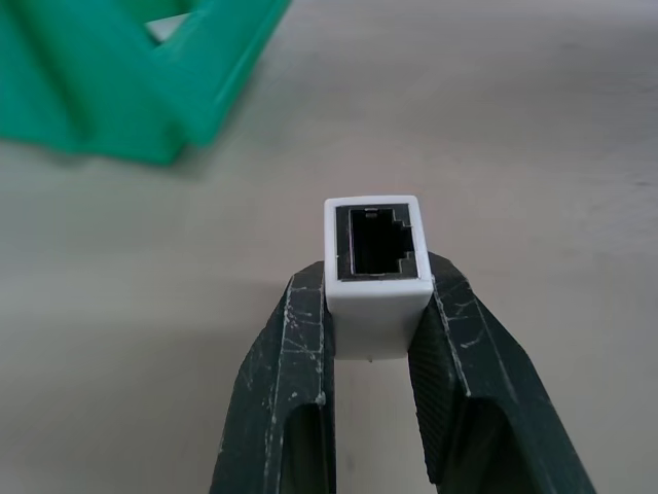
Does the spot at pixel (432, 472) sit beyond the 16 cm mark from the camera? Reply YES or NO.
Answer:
NO
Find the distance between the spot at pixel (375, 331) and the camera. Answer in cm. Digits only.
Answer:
7.9
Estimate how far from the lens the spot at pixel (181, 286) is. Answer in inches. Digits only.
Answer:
4.6
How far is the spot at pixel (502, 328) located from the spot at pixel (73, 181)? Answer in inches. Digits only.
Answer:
5.8
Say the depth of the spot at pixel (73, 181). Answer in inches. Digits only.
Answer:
5.7
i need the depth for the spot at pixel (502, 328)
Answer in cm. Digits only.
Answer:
6.5
